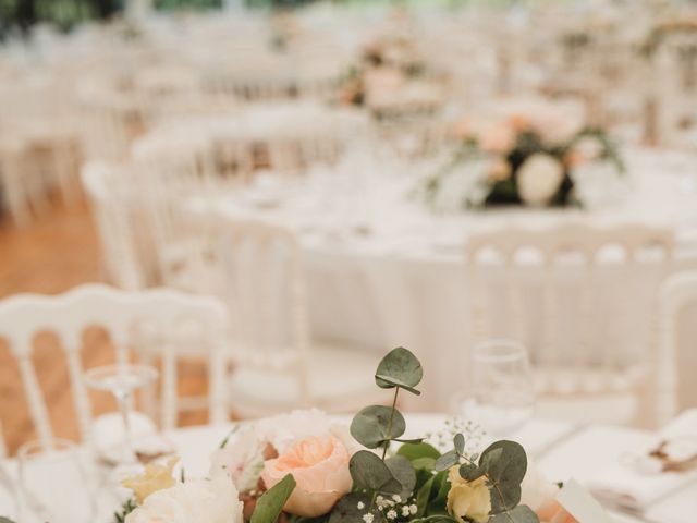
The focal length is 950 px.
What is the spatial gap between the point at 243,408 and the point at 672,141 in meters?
3.41

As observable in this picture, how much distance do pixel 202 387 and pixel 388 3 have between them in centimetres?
1013

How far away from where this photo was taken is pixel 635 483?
1.35 meters

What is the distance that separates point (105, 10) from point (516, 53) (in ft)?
20.6

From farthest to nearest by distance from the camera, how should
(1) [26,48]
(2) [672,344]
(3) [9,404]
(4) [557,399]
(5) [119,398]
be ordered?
(1) [26,48], (3) [9,404], (4) [557,399], (2) [672,344], (5) [119,398]

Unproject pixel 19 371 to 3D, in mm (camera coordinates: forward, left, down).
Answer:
(4359, 1516, 504)

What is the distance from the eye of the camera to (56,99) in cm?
807

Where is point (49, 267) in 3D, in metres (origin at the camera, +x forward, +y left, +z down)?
(6.04, 1.91, 0.04)

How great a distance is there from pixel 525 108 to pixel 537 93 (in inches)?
211

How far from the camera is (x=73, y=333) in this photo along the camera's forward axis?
2035 mm

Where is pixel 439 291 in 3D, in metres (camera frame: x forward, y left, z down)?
(2.74, -0.26, 0.09)

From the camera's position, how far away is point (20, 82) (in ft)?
26.2

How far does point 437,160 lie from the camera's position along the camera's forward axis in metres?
4.10

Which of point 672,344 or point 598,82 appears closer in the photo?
point 672,344

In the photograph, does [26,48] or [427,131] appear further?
[26,48]

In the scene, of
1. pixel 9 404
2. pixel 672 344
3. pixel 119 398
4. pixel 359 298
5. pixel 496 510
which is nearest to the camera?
pixel 496 510

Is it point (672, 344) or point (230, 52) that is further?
point (230, 52)

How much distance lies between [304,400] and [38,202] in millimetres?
5822

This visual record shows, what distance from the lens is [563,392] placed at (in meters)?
2.45

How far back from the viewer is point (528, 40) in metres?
9.68

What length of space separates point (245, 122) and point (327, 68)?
1.40m

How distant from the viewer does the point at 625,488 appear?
4.41 feet

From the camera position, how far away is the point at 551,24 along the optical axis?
1010cm
